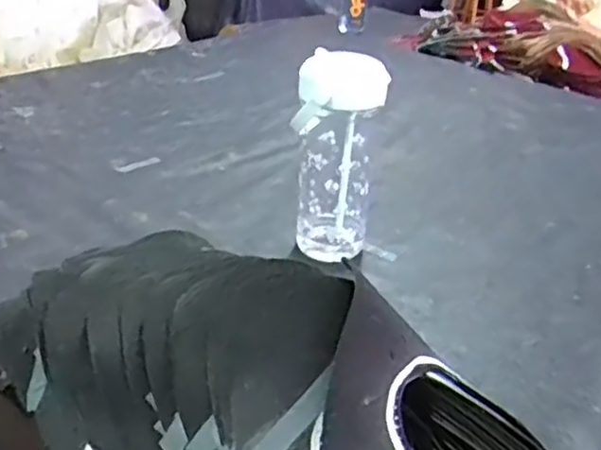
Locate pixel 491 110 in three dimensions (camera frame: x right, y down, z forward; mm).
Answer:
(344, -207, 1215)

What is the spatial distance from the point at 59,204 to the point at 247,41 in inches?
34.92

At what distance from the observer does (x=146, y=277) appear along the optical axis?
50.0 cm

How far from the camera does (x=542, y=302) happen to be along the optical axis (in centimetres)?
69.0

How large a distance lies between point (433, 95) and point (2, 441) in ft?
3.275

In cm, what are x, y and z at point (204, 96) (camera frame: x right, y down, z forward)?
(-17.1, -23.0, 120.6)

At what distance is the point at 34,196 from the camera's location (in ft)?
2.714

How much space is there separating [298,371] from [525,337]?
0.324 metres

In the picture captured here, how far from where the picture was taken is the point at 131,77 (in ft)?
4.215

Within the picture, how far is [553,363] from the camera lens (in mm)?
609

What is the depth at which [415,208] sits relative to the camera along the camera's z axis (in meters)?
0.906

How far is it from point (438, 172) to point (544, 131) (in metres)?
0.227

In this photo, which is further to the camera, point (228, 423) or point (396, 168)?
point (396, 168)

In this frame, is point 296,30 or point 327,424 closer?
point 327,424

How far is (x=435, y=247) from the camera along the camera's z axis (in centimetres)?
78.8

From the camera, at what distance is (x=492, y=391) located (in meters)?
0.586

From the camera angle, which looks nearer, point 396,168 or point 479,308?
point 479,308

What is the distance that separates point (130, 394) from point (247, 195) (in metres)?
0.482

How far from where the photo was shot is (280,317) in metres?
0.416

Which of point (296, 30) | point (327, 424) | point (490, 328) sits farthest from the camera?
point (296, 30)

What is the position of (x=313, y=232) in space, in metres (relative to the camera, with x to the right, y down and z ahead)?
(0.015, 0.008, 0.769)

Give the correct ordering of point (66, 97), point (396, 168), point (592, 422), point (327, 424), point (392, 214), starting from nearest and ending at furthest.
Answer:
1. point (327, 424)
2. point (592, 422)
3. point (392, 214)
4. point (396, 168)
5. point (66, 97)

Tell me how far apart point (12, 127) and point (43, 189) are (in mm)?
237
